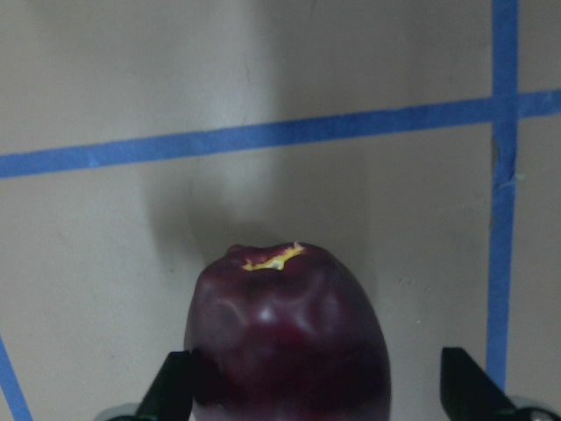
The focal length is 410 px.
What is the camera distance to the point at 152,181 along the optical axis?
170 millimetres

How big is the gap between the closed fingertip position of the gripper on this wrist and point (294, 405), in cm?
2.3

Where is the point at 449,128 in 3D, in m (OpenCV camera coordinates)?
(0.067, -0.034, 0.164)

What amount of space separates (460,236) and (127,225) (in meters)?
0.145

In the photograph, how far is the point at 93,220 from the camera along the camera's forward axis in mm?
175

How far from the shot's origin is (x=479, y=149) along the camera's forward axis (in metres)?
0.166

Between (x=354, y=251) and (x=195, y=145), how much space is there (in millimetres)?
82

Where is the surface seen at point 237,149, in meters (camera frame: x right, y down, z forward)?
(-0.019, -0.026, 0.166)

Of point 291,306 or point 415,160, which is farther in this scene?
point 415,160

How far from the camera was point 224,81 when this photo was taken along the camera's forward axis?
158mm

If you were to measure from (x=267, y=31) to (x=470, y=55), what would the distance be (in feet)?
0.256

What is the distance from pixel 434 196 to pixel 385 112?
42mm

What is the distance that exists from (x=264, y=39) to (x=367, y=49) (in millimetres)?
40

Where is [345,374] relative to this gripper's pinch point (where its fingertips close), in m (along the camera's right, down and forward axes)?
(0.010, 0.001, -0.013)

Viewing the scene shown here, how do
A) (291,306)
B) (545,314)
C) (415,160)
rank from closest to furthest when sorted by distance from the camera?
(291,306) < (415,160) < (545,314)

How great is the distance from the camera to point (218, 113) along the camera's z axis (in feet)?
0.531

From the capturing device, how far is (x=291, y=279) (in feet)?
0.487

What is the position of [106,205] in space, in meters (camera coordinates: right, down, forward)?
(-0.075, -0.003, 0.173)

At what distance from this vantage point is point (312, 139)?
6.47 inches

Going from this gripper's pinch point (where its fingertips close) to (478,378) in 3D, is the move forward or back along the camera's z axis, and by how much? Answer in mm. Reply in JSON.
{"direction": "back", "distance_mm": 39}

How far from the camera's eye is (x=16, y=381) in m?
0.199

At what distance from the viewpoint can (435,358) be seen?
0.196m

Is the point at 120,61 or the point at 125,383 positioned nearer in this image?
the point at 120,61

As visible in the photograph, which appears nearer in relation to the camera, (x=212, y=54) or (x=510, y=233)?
(x=212, y=54)

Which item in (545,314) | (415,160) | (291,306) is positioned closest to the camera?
(291,306)

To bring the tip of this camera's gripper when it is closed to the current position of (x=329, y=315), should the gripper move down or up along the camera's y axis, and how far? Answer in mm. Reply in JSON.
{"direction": "up", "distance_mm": 20}

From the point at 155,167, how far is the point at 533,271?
17.2cm
